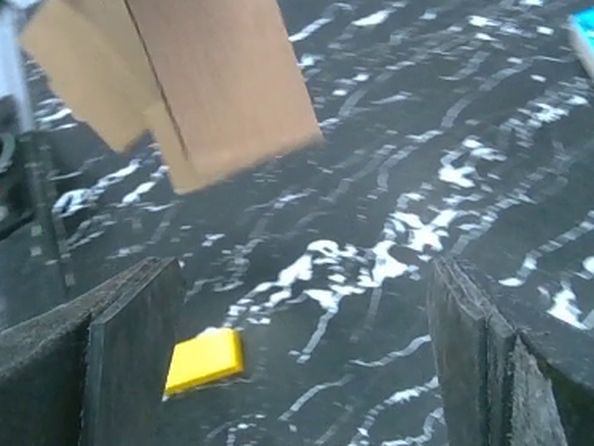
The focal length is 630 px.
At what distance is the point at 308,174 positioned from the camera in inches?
19.84

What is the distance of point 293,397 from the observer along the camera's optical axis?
1.370 ft

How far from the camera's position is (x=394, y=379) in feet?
1.300

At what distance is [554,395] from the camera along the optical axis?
7.0 cm

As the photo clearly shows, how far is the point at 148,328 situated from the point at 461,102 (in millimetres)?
407

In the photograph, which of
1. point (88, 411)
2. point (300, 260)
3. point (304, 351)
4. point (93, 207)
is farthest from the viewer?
point (93, 207)

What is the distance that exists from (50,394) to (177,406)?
38.4cm

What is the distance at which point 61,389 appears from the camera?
0.285ft

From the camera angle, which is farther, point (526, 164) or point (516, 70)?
point (516, 70)

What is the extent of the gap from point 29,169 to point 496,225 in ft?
1.540

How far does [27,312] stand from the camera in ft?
1.813

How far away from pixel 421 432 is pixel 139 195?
1.064ft

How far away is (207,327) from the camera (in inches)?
18.54

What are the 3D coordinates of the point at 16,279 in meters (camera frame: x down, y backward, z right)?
(0.050, -0.579, -0.251)

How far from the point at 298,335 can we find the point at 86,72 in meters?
0.217

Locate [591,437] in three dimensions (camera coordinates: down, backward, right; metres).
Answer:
(0.022, -0.062, 0.030)

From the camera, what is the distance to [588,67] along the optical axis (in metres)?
0.443

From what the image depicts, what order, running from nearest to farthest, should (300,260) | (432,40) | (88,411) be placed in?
(88,411) → (300,260) → (432,40)

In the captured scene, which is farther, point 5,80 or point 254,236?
point 5,80

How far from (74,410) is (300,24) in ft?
1.807

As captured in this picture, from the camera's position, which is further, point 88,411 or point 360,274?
point 360,274

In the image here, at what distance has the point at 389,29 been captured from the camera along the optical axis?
0.546 metres

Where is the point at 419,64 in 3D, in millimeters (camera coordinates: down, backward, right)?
(-132, -513, 103)
